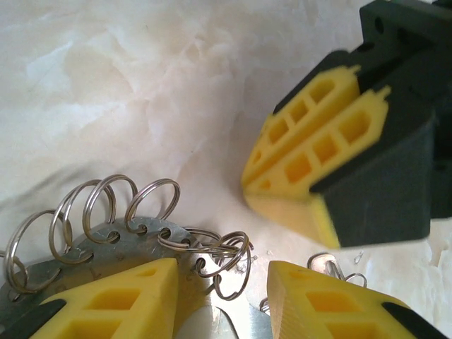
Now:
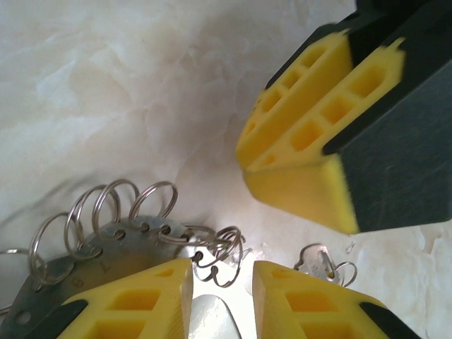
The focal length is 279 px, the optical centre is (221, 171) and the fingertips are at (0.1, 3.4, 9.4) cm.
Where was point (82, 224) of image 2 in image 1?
[71, 224]
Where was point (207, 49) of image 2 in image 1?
[215, 41]
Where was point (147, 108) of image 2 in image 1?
[148, 99]
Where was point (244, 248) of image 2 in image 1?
[251, 256]
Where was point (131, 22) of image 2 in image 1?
[134, 7]
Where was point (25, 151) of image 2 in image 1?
[10, 139]
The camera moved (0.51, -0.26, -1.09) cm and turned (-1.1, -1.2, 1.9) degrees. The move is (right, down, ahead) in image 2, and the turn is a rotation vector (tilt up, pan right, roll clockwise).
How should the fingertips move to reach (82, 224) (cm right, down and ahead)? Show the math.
Same point in image 1: (71, 224)
Lens distortion: small
Corrected for the turn = (71, 224) rotated by (1.1, 1.2, -1.9) degrees = (81, 223)
Parallax in x = 81 - 82 = -1 px, too small to triangulate
Estimated depth ≈ 10.3 cm
Right of the camera = (x - centre x) · depth / focal length = (82 - 221) · 10.3 / 279 = -5.1 cm
Down from the camera = (y - centre y) · depth / focal length = (224 - 171) · 10.3 / 279 = 2.0 cm
Offset = (right, down, depth) - fingertips = (-5.1, 2.0, 10.3) - (0.1, 3.4, 9.4) = (-5.2, -1.4, 0.9) cm
Between the fingers? no
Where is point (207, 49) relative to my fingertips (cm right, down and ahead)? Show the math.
Same point in image 1: (215, 41)
Lens distortion: small
Corrected for the turn = (215, 41) rotated by (1.1, 1.2, -1.9) degrees = (216, 35)
Parallax in y = 35 - 49 = -14 px
Pixels from centre = 35 - 171 = -136 px
Depth = (focal length · move down - pixels from centre · move ahead) / parallax = (279 · (-0.26) - (-136) · (-1.09)) / (-14) = (-72.54 - 148.24) / (-14) = -220.78 / (-14) = 15.8 cm
Right of the camera = (x - centre x) · depth / focal length = (207 - 221) · 15.8 / 279 = -0.8 cm
Down from the camera = (y - centre y) · depth / focal length = (49 - 171) · 15.8 / 279 = -6.9 cm
Offset = (right, down, depth) - fingertips = (-0.8, -6.9, 15.8) - (0.1, 3.4, 9.4) = (-0.9, -10.3, 6.4) cm
Between the fingers? no
